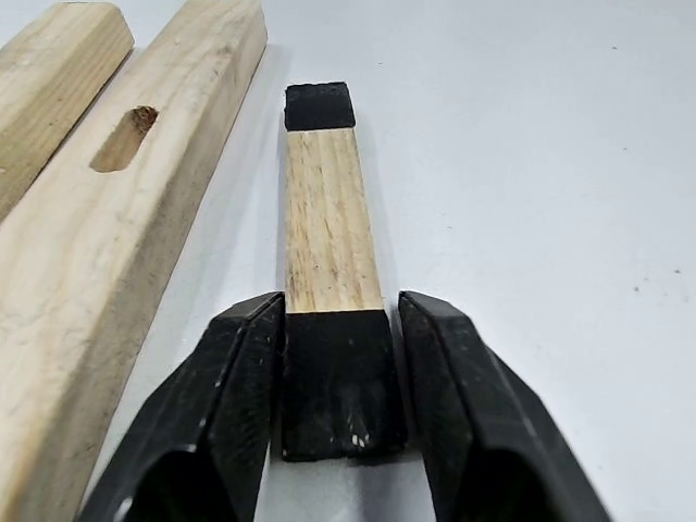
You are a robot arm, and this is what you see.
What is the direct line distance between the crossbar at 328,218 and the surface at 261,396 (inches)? 2.3 in
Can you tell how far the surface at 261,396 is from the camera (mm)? 75 mm
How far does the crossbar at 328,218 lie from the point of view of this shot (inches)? 4.3 in
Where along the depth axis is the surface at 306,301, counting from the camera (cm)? 9.3 cm
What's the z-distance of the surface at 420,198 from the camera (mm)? 124 mm
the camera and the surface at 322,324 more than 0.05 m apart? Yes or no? yes
